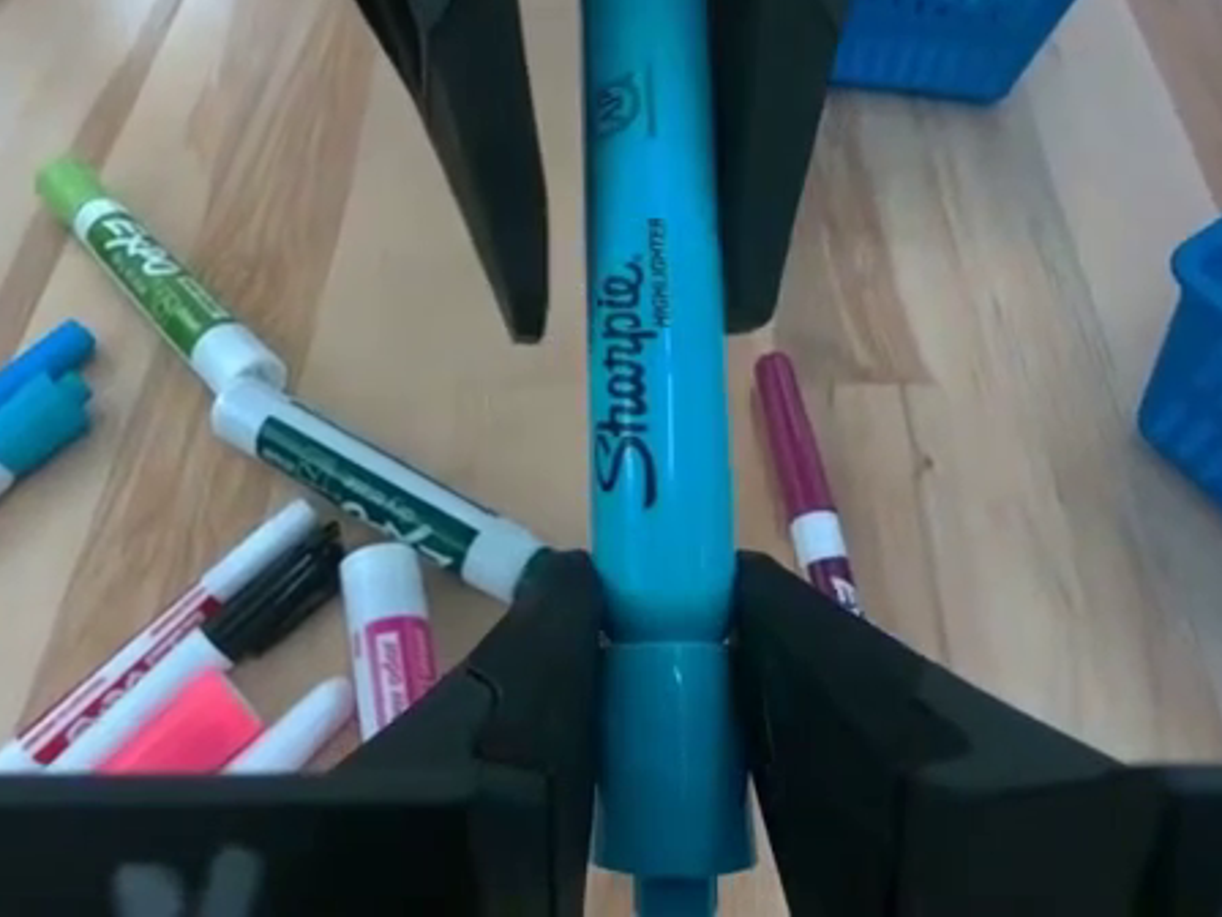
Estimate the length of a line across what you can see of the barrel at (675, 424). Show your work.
Real size ~ 1.6 cm
Opposite edges: (590, 426), (726, 424)
Size in pixels = sqrt((726 - 590)**2 + (426 - 424)**2) = 136 px
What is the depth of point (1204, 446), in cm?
19.9
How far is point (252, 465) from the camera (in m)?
0.233
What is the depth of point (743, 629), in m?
0.094
